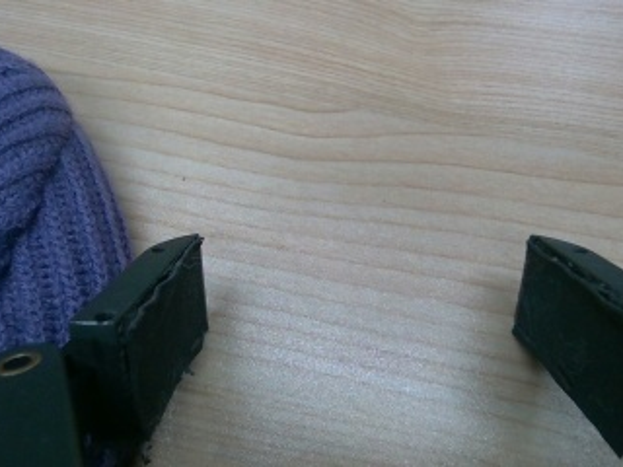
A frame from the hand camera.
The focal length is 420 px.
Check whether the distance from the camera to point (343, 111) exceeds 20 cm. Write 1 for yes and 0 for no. 0
